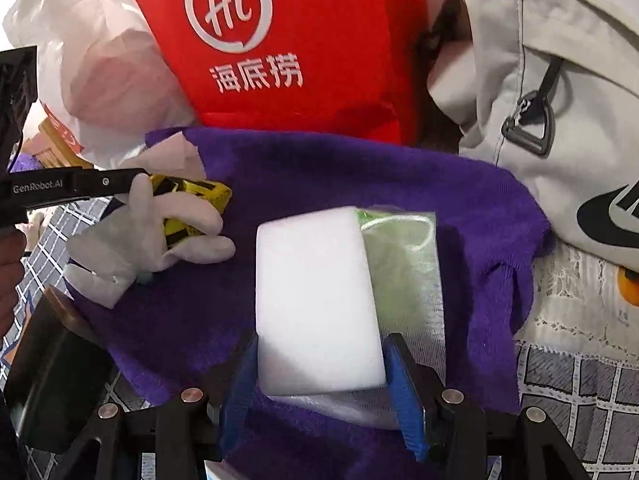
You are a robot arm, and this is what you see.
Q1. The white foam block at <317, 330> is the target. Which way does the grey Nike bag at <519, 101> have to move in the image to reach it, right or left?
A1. left

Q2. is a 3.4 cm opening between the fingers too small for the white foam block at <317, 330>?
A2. yes

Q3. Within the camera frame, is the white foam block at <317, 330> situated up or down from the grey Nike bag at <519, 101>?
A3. down

